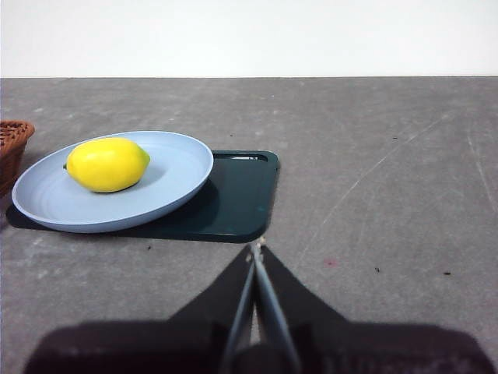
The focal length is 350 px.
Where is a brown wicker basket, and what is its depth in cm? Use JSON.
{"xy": [14, 132], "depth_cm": 41.5}
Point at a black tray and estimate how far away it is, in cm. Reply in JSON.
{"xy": [230, 208], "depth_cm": 35.2}
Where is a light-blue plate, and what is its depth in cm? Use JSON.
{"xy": [47, 195], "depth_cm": 36.8}
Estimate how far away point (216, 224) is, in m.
0.332
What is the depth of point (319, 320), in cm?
7.9
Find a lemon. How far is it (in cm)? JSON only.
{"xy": [106, 164], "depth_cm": 34.6}
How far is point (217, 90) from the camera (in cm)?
68.8
